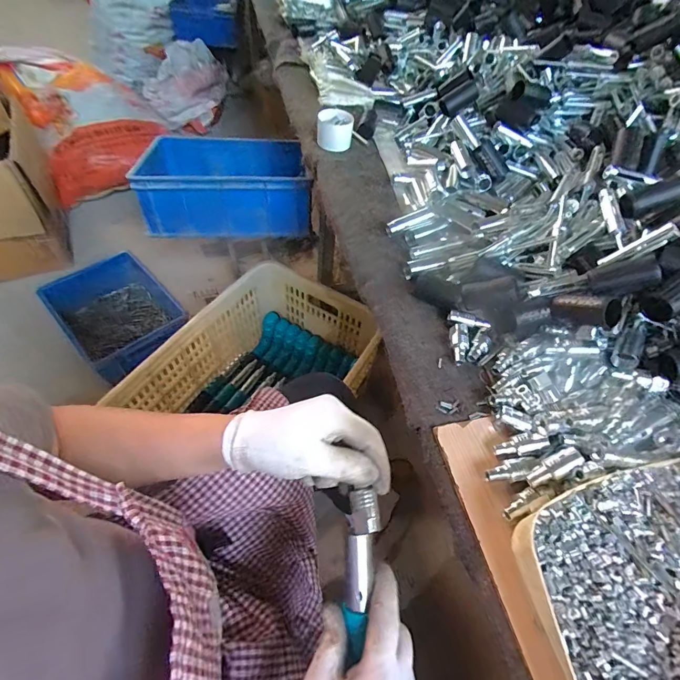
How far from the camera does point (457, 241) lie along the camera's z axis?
0.576 metres

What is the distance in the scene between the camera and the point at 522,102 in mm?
668

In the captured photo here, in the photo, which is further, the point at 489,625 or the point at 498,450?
the point at 489,625

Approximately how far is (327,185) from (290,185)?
0.244 metres

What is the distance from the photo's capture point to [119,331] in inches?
45.79

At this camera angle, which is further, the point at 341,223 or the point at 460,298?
the point at 341,223

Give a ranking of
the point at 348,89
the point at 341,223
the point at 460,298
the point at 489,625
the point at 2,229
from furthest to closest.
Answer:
the point at 2,229, the point at 348,89, the point at 489,625, the point at 341,223, the point at 460,298

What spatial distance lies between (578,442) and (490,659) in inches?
24.28

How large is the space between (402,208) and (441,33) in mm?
627

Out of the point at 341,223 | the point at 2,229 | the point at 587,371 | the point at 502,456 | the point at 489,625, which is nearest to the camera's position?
the point at 502,456

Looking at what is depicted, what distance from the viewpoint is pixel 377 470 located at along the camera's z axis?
0.318m

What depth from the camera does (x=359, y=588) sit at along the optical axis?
1.032 ft

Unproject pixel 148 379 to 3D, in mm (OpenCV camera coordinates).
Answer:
(-389, 81, 803)

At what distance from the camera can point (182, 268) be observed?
1.393 metres

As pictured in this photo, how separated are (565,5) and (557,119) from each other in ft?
1.264

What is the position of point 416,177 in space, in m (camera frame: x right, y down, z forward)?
(0.131, -0.278, 0.677)

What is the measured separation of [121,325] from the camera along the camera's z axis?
1.175 m

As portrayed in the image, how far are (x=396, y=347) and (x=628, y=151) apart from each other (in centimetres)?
44.7

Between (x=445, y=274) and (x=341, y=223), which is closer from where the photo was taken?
(x=445, y=274)

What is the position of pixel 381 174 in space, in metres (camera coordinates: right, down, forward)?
(0.074, -0.296, 0.707)

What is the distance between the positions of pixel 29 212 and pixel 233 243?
56.1 cm

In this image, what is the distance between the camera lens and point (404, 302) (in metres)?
0.526

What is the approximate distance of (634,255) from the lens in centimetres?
43.9
